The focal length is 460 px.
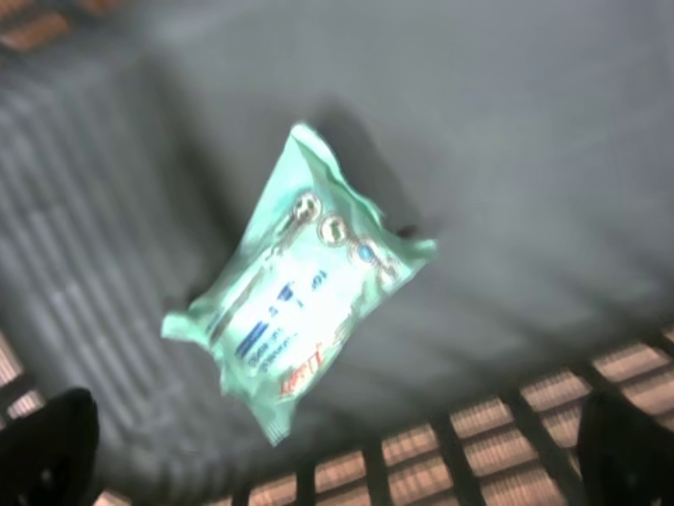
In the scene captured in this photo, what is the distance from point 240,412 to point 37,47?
20.0cm

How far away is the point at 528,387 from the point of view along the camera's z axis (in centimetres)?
22.6

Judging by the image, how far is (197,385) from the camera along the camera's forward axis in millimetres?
241

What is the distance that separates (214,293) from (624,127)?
21.3cm

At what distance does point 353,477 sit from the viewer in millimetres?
221

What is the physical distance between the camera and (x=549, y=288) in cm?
23.0

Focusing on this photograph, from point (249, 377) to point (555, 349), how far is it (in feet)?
0.508

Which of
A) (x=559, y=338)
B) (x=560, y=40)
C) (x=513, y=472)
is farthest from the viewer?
(x=559, y=338)

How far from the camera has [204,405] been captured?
24.3 centimetres

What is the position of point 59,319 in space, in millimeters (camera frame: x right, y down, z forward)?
(-143, 34, 234)

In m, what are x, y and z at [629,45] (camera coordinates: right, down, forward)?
(0.137, -0.097, 0.210)

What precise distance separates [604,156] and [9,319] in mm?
305

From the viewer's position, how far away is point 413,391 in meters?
0.239

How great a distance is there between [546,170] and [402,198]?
0.236 ft

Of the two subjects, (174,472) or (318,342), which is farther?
(174,472)

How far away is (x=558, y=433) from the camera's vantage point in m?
0.194

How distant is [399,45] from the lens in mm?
215

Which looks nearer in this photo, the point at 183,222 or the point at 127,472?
the point at 183,222

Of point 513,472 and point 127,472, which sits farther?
point 127,472

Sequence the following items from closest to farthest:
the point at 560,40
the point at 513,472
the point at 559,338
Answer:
1. the point at 513,472
2. the point at 560,40
3. the point at 559,338

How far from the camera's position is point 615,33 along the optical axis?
0.689 ft

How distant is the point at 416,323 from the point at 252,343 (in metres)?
0.084

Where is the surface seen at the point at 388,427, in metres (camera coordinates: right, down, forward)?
(0.027, 0.092, 0.240)
